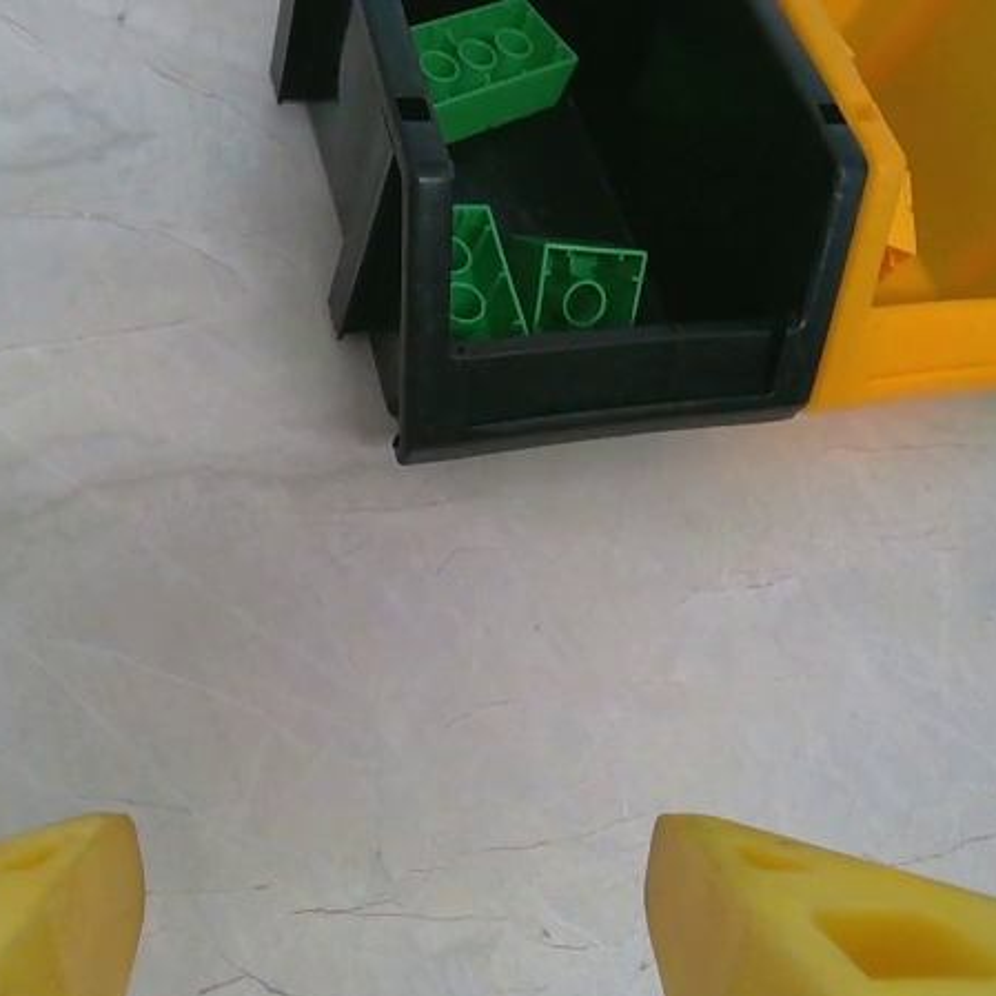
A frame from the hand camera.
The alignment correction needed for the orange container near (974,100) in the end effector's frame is 201mm to the right and 77mm up.
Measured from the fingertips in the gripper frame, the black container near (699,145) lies 91mm to the right, 64mm up and 209mm forward.
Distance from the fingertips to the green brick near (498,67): 270mm.
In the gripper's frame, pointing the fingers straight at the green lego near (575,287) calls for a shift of 52mm to the right and 28mm up.
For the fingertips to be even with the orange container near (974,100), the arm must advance 263mm.
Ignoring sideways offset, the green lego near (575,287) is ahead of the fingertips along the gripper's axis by 184mm.
